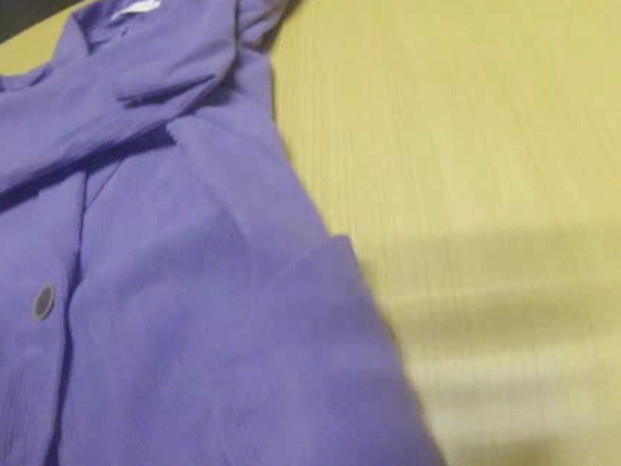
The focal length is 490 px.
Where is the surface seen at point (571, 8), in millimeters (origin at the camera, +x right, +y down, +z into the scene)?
(187, -196, 277)

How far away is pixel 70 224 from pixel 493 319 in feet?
0.818

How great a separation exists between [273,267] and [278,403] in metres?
0.061

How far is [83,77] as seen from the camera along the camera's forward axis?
35.1cm

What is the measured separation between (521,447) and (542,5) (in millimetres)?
333

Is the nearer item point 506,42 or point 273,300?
point 273,300

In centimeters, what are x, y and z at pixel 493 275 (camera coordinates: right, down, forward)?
(7.8, 1.9, 19.0)

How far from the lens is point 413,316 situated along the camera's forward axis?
0.192m

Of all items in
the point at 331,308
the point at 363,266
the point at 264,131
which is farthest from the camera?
the point at 264,131

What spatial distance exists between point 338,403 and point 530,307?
3.54 inches

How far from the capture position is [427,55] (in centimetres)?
28.2

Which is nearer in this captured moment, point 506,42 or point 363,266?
point 363,266

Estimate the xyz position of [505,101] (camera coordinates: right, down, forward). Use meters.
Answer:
(0.107, -0.086, 0.241)

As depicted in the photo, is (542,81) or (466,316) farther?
(542,81)

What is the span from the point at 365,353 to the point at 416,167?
0.373 feet

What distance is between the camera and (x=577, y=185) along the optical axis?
0.656 feet

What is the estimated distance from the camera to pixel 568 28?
0.264m

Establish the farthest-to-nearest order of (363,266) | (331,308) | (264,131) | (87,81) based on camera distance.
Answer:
(87,81) > (264,131) > (363,266) > (331,308)

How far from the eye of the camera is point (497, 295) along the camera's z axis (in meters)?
0.185

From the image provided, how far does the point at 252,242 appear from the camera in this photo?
0.192 metres

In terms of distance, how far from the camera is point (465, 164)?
0.225 metres

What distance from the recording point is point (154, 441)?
0.600 ft

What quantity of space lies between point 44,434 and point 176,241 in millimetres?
136
